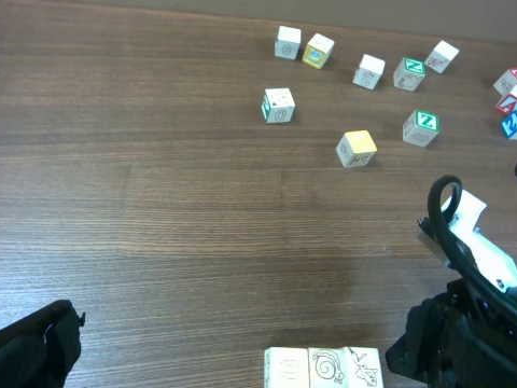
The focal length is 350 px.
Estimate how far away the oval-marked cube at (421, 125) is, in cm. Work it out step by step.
Physical span: about 4.4 cm
Opposite edges: (421, 110), (421, 146)
Span in pixels = 146 - 110 = 36 px
Distance from the camera = focal length * physical span / span in pixels = 350 * 4.4 / 36 = 42.8 cm
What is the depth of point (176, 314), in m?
0.30
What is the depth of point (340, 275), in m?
0.34
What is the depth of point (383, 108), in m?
0.47
